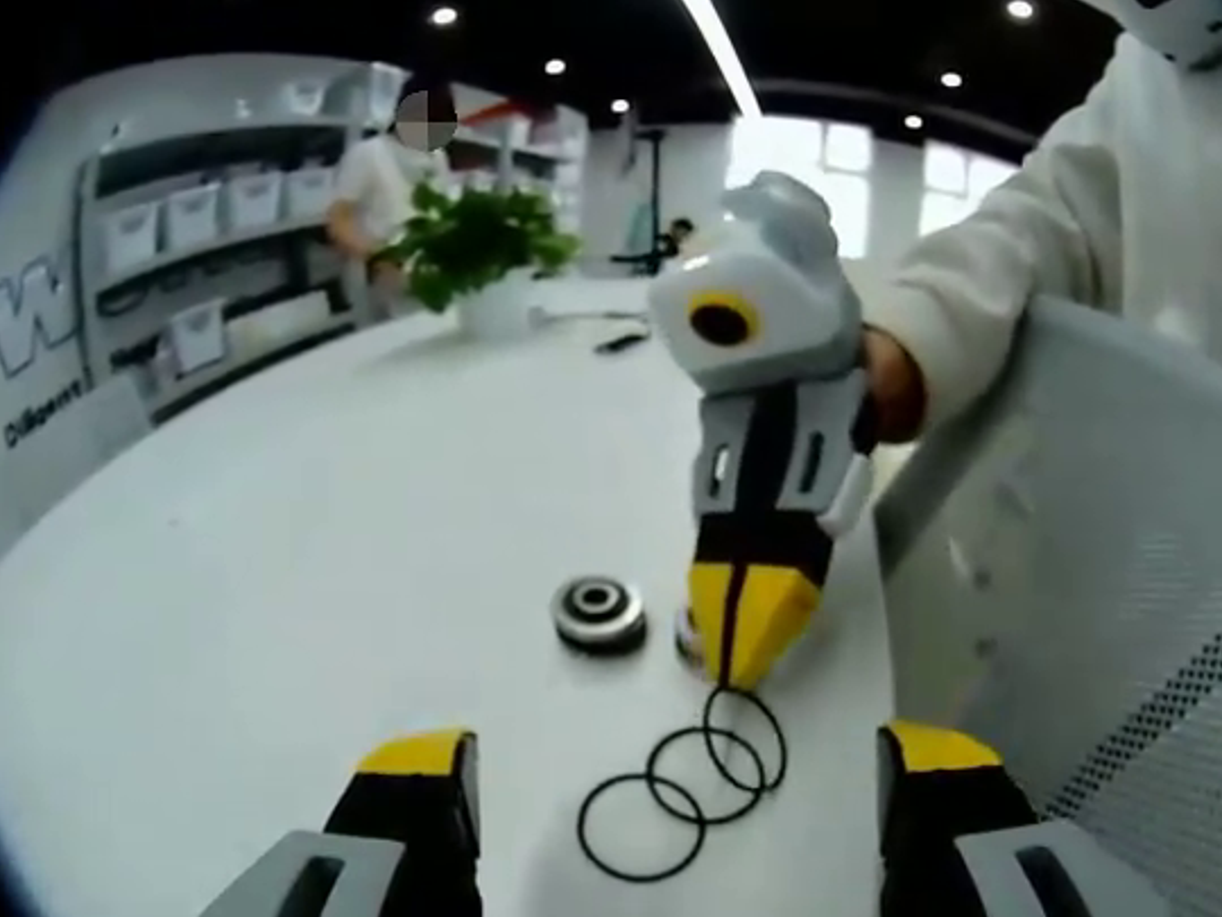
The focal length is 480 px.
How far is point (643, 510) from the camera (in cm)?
31.4
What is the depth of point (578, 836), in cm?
13.6
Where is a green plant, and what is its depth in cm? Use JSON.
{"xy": [467, 238], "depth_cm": 65.3}
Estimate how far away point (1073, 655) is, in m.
0.141
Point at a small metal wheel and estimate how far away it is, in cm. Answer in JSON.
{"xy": [598, 612], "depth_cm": 20.7}
